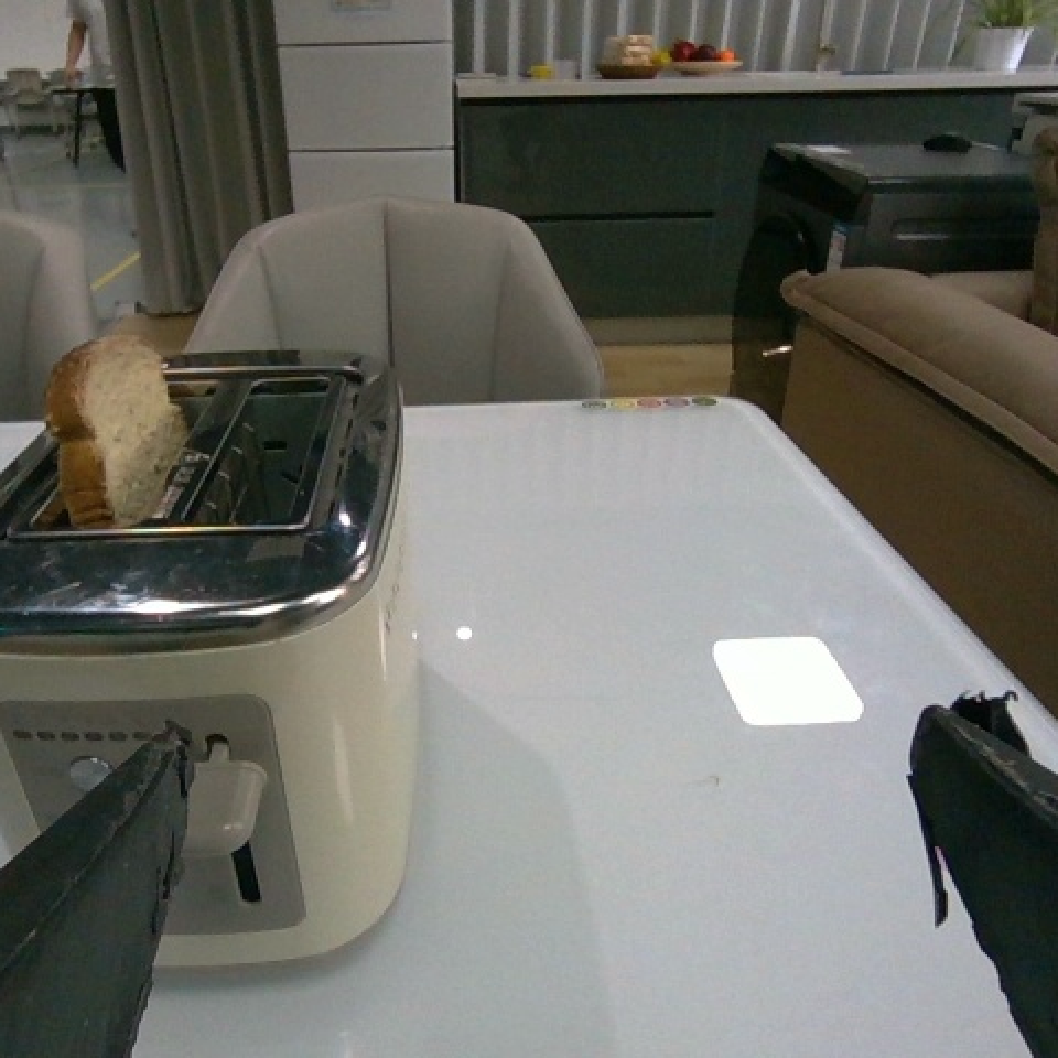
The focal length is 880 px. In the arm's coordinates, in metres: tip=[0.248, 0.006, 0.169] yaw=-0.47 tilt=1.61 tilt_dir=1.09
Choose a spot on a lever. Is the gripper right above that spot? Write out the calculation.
Lever: at (223, 794)
Where the gripper would land: below the picture
Gap right in the picture ≈ -0.076 m
Gap up in the picture ≈ 0.114 m
Picture right, in the arm's axes = (cos(yaw), sin(yaw)) = (cos(-0.47), sin(-0.47)) = (0.892, -0.453)
Picture up, in the arm's axes = (-sin(yaw), cos(yaw)) = (0.453, 0.892)
Move = gap right × picture right + gap up × picture up = -0.076 × (0.892, -0.453) + 0.114 × (0.453, 0.892) = (-0.016, 0.136) m
Goal = tip + move = (0.248, 0.006) + (-0.016, 0.136) = (0.232, 0.142) m
Length of the move = √((-0.016)² + 0.136²) = 0.137 m
Lined up (within 0.02 m)? 0.137 ≥ 0.02, so no
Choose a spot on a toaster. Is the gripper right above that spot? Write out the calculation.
Toaster: at (177, 640)
Where the gripper would land: below the picture
Gap right in the picture ≈ -0.086 m
Gap up in the picture ≈ 0.130 m
Picture right, in the arm's axes = (cos(yaw), sin(yaw)) = (cos(-0.47), sin(-0.47)) = (0.892, -0.453)
Picture up, in the arm's axes = (-sin(yaw), cos(yaw)) = (0.453, 0.892)
Move = gap right × picture right + gap up × picture up = -0.086 × (0.892, -0.453) + 0.130 × (0.453, 0.892) = (-0.018, 0.155) m
Goal = tip + move = (0.248, 0.006) + (-0.018, 0.155) = (0.230, 0.161) m
Length of the move = √((-0.018)² + 0.155²) = 0.156 m
Lined up (within 0.02 m)? 0.156 ≥ 0.02, so no
